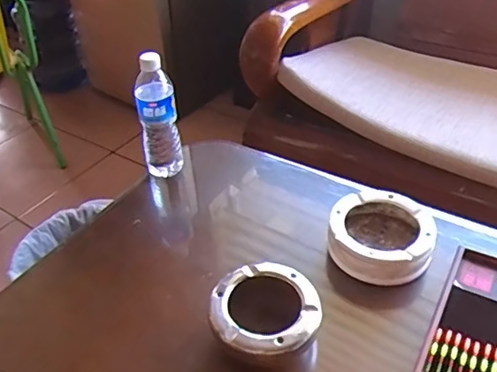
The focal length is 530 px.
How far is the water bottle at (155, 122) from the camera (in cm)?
92.3
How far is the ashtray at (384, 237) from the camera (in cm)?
75.4
